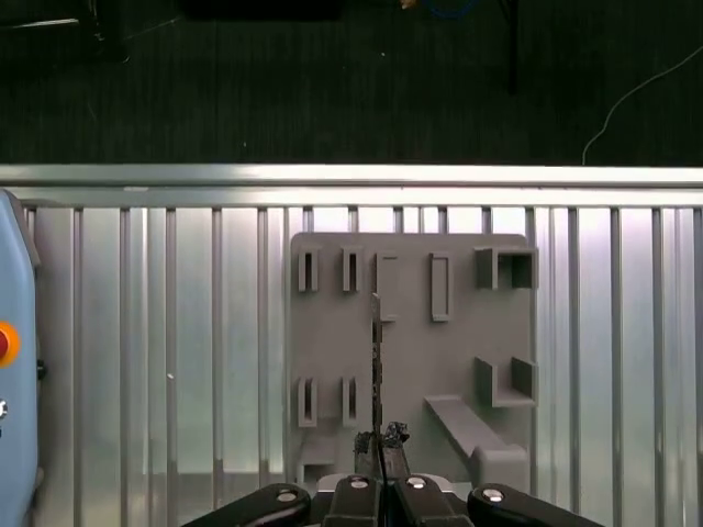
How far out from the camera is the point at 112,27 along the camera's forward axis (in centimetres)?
116.2

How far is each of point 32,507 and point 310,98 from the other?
3.515 feet

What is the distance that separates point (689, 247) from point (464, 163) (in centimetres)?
85.8

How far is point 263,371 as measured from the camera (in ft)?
1.240

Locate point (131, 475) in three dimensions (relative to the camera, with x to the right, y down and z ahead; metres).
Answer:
(-0.189, 0.179, 0.373)

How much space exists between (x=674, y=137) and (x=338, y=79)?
0.993m

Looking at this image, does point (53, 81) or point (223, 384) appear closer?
point (223, 384)

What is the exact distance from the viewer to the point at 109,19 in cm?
116.0

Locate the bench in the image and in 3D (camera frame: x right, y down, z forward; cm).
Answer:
(165, 329), at (-16.0, 5.2, 37.5)

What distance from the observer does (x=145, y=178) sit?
1.226 feet

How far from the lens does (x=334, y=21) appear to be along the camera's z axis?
119.6 cm

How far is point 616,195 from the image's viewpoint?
393 mm

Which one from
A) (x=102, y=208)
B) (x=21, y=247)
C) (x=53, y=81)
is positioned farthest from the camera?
(x=53, y=81)

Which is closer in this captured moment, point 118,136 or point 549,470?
point 549,470

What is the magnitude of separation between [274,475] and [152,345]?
155 mm

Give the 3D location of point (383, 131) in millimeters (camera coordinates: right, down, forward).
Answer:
(93, -380, 1195)

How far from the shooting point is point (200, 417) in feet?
1.233

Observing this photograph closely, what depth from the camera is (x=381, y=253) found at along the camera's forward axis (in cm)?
36.5

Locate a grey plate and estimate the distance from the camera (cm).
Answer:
[330, 329], 37.4 cm
